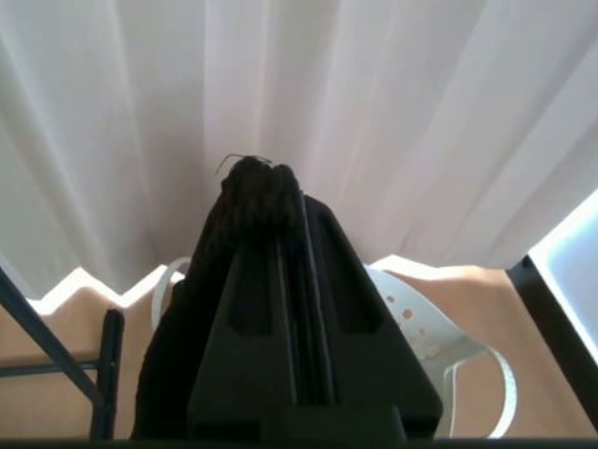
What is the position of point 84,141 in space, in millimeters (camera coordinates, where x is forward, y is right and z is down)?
(576, -321, -124)

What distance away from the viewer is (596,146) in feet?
2.552

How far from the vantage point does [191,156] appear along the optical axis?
0.633 metres

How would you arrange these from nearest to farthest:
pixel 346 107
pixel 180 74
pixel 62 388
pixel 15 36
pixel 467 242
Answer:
pixel 15 36, pixel 180 74, pixel 346 107, pixel 62 388, pixel 467 242

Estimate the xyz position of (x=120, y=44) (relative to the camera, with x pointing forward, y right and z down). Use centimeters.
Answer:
(52.9, -24.3, -24.6)

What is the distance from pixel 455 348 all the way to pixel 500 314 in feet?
1.794

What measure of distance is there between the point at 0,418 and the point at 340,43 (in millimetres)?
889

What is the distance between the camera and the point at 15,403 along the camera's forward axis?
0.736 meters

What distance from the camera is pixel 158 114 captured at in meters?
0.596

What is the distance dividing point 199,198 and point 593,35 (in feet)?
2.058

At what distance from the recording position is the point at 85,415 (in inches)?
29.32

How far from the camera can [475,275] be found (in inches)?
44.28

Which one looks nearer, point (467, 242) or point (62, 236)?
point (62, 236)

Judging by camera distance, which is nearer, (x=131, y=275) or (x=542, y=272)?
(x=131, y=275)

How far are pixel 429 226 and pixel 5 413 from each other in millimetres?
951

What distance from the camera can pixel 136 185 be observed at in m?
0.732

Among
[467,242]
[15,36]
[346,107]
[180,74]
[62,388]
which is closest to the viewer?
[15,36]

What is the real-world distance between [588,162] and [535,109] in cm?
21.4

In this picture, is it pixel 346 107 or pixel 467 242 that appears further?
pixel 467 242

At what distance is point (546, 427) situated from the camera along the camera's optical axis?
897mm

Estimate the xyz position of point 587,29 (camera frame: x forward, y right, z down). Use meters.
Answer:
(0.584, 0.389, -0.264)

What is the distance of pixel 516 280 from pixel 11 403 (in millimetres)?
1219

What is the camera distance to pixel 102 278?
2.786 ft
